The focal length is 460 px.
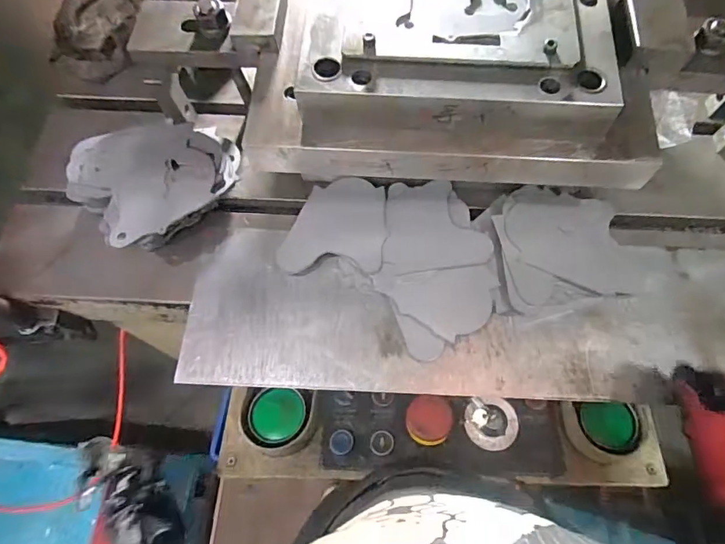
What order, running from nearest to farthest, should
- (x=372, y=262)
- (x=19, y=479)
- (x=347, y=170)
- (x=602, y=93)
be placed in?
1. (x=602, y=93)
2. (x=347, y=170)
3. (x=372, y=262)
4. (x=19, y=479)

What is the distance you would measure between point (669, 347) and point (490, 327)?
21.8cm

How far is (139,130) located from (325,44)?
0.271 meters

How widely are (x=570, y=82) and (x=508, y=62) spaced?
0.064 meters

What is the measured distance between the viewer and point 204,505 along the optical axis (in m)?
1.298

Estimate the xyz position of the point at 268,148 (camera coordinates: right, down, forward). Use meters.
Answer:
(-0.099, -0.132, 0.496)

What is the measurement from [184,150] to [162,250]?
0.131m

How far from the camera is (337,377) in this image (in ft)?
1.804

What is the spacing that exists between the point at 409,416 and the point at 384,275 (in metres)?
0.180

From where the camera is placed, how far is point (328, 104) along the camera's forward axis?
458 millimetres

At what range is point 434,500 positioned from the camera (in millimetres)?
347

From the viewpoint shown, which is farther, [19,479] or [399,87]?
[19,479]

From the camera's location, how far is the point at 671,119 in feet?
1.798

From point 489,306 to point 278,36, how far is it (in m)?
0.401

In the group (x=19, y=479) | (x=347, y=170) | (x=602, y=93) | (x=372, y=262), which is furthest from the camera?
(x=19, y=479)

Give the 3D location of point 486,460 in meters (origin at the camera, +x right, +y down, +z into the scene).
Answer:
(0.156, 0.237, 0.569)

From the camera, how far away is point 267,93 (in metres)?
0.509

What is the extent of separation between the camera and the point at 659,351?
0.532m

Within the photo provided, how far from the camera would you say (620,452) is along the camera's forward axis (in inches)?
20.51

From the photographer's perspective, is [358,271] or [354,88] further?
[358,271]

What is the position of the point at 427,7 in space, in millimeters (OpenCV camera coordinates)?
(68, -278, 475)

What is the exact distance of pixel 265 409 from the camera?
59.6 cm

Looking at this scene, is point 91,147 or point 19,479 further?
point 19,479
